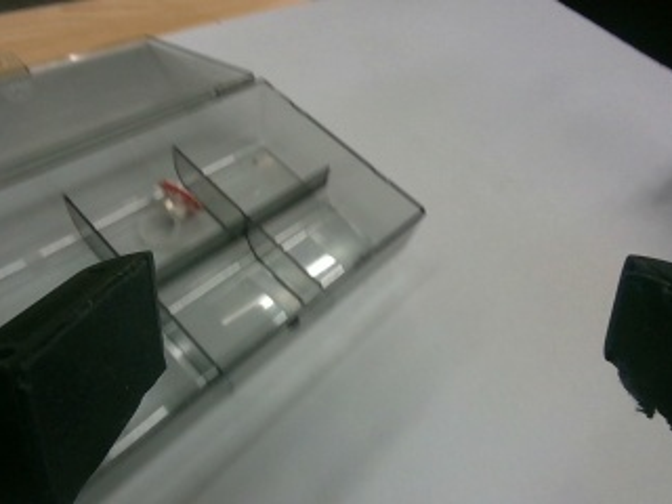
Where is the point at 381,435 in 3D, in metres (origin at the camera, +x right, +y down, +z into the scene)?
(0.020, 0.081, 0.200)

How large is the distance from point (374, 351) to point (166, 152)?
0.490 ft

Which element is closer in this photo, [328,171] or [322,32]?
[328,171]

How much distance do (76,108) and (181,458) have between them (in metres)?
0.21

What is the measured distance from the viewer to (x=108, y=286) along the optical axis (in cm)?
7.2

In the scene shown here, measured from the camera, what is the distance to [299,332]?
0.22 metres

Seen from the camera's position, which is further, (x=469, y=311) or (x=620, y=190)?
(x=620, y=190)

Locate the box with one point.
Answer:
(337, 225)

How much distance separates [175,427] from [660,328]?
171 mm

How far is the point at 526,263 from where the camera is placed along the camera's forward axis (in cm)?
28.1

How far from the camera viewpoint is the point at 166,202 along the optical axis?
0.796 feet

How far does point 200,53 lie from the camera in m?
0.33

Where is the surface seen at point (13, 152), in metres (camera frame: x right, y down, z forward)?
(-0.174, -0.054, 0.244)

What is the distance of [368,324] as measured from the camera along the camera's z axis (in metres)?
0.23

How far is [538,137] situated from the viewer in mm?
365

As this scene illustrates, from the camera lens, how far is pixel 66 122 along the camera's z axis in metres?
0.26

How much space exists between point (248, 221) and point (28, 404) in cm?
17.1
